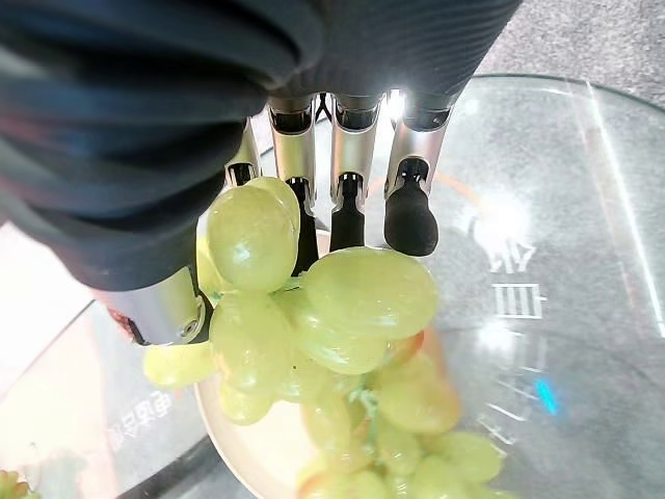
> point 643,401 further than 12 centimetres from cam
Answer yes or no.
Yes.
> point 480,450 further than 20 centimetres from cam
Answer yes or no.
No.
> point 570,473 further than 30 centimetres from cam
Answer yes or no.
No.
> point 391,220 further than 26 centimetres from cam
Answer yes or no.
No.
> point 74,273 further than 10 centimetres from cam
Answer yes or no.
No.
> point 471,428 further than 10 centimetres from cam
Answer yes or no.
Yes.
